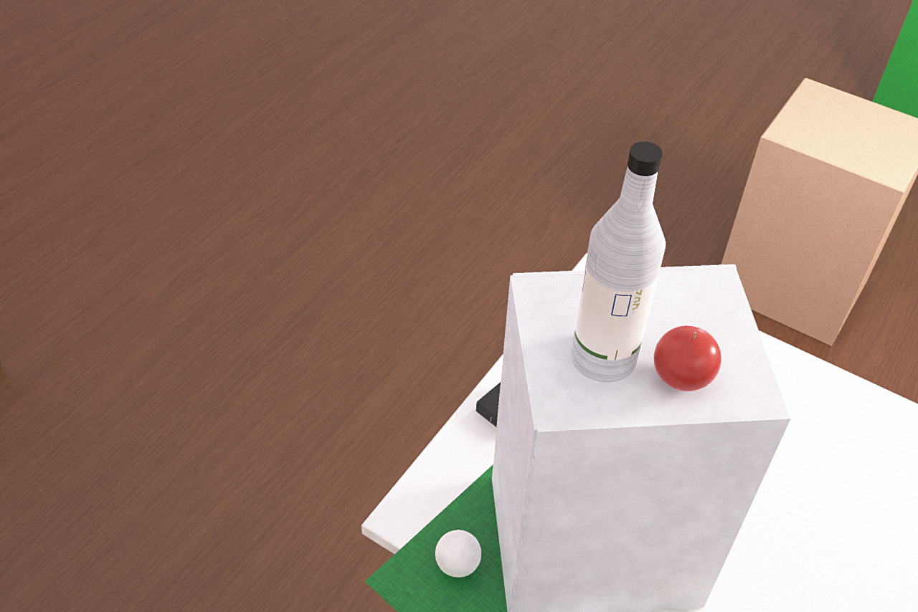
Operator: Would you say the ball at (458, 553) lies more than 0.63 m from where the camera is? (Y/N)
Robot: Y
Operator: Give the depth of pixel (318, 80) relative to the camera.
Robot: 3.72 m
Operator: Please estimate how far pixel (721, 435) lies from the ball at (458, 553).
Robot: 0.47 m
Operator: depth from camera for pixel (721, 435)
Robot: 1.12 m
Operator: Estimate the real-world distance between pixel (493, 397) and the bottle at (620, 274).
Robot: 0.69 m
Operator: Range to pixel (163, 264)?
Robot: 3.07 m
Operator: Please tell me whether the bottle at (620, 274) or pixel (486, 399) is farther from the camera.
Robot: pixel (486, 399)
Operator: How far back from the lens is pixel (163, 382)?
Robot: 2.78 m
